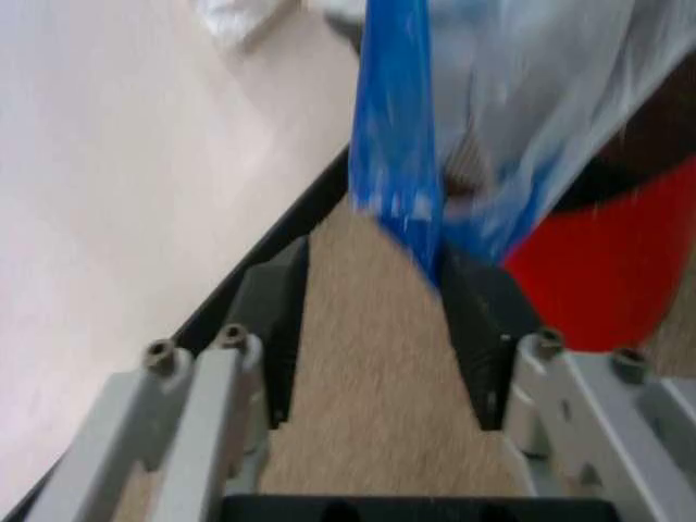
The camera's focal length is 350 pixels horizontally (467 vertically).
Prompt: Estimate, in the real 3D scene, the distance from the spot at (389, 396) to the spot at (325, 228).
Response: 29.8 cm or so.

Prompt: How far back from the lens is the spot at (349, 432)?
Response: Its depth is about 38.4 cm.

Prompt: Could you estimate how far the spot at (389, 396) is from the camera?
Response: That's 38.6 cm.

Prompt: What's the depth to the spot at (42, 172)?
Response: Roughly 40.6 cm.

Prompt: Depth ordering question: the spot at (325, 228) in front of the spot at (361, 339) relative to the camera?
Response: no

